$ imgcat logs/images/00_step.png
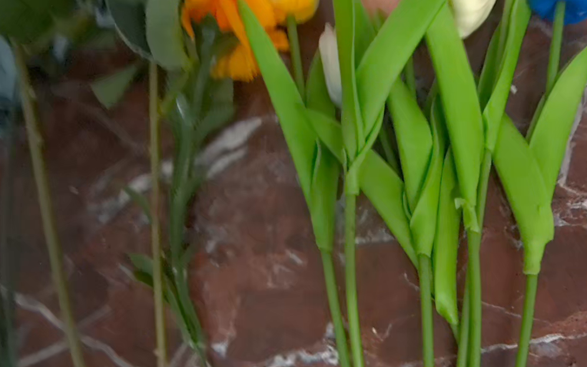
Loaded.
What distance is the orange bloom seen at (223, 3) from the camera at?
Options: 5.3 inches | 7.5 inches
7.5 inches
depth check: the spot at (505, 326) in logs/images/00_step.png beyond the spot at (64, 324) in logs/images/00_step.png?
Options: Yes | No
No
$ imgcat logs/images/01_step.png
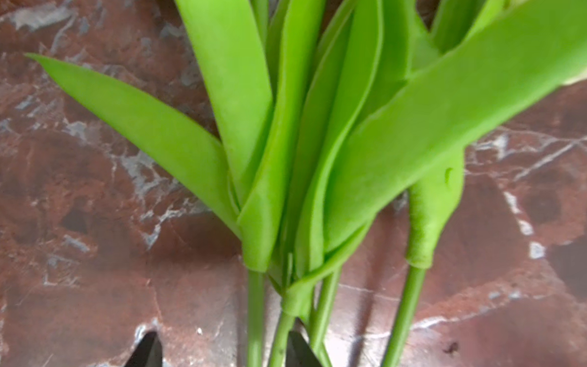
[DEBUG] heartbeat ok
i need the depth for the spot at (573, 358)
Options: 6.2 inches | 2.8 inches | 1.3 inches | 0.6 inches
6.2 inches
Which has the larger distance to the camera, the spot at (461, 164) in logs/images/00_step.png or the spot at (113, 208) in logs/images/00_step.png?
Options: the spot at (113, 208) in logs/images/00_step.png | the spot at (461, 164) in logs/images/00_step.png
the spot at (113, 208) in logs/images/00_step.png
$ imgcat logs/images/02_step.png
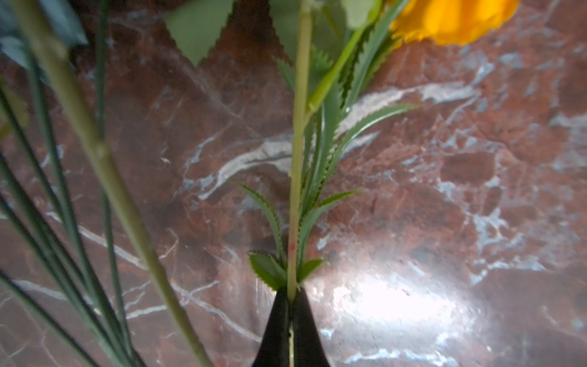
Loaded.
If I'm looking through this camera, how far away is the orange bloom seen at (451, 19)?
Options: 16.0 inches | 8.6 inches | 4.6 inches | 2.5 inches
2.5 inches
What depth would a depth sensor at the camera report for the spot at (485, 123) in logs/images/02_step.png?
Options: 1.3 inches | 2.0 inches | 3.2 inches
3.2 inches
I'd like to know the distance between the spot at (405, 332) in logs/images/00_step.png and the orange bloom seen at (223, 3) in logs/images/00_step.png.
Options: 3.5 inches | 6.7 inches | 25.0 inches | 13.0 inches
6.7 inches
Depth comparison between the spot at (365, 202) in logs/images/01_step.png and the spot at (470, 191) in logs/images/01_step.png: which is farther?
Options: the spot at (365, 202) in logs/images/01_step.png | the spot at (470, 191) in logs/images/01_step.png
the spot at (470, 191) in logs/images/01_step.png
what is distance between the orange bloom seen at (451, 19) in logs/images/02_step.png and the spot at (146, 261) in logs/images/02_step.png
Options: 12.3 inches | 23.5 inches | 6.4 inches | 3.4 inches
6.4 inches
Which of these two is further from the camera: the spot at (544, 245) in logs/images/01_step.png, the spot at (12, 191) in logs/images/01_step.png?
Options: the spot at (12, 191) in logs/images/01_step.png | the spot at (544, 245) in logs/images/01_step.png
the spot at (544, 245) in logs/images/01_step.png
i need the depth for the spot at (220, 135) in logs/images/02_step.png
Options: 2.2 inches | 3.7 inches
3.7 inches
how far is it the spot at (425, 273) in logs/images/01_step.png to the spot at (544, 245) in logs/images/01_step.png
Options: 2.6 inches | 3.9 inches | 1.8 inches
1.8 inches
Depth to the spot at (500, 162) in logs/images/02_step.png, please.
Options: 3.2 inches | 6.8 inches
3.2 inches
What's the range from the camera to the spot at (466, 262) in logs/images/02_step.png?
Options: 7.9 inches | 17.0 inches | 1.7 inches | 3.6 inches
3.6 inches
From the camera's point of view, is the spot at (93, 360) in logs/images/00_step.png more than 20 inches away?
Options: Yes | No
No
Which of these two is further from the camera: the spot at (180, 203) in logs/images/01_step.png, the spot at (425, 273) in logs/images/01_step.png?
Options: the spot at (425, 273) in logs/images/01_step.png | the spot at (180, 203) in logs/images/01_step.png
the spot at (425, 273) in logs/images/01_step.png
